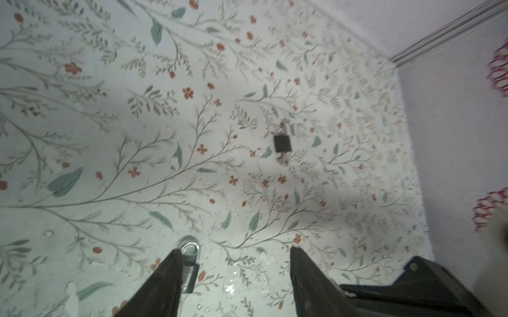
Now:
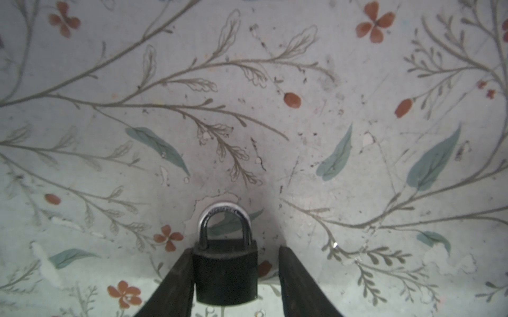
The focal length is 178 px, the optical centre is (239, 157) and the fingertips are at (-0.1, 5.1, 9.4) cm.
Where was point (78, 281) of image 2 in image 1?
[92, 308]
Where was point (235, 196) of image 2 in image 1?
[192, 239]
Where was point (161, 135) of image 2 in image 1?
[164, 214]
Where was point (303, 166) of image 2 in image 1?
[216, 224]
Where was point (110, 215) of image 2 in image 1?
[129, 256]
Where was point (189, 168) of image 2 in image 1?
[174, 228]
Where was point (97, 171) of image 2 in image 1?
[129, 232]
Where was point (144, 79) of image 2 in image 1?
[161, 193]
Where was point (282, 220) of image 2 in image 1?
[209, 248]
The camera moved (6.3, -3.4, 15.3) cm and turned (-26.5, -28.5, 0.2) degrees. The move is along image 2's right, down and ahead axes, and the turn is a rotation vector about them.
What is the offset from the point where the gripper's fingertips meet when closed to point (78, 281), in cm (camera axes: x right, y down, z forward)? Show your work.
Match in image 1: (92, 308)
Lens distortion: small
With the camera's turn undone = (92, 308) rotated by (26.5, 28.5, -0.2) degrees = (219, 186)
Disparity in x = 219 - 78 = 141 px
Pixels from centre = 219 - 239 = -20 px
Depth = (focal length * move right - pixels from centre * move ahead) / disparity = (178 * 6.3 - (-20) * 15.3) / 141 = (1121.4 - (-306)) / 141 = 1427.4 / 141 = 10.1 cm
Right of the camera ≈ -9.2 cm
Down from the camera ≈ 6.7 cm
Offset = (right, down, depth) - fingertips = (-9.2, 6.7, 10.1) - (-0.1, 5.1, 9.4) = (-9.1, 1.6, 0.7) cm
Would the fingertips close on that exact spot? no
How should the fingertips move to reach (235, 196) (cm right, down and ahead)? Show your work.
Match in image 1: (192, 239)
Lens distortion: small
With the camera's turn undone = (192, 239) rotated by (26.5, 28.5, -0.2) degrees = (284, 150)
Disparity in x = 284 - 235 = 49 px
Pixels from centre = 284 - 239 = 45 px
Depth = (focal length * move right - pixels from centre * move ahead) / disparity = (178 * 6.3 - 45 * 15.3) / 49 = (1121.4 - 688.5) / 49 = 432.9 / 49 = 8.8 cm
Right of the camera = (x - centre x) * depth / focal length = (235 - 239) * 8.8 / 178 = -0.2 cm
Down from the camera = (y - centre y) * depth / focal length = (196 - 157) * 8.8 / 178 = 1.9 cm
Offset = (right, down, depth) - fingertips = (-0.2, 1.9, 8.8) - (-0.1, 5.1, 9.4) = (-0.1, -3.2, -0.6) cm
Would the fingertips close on that exact spot? no
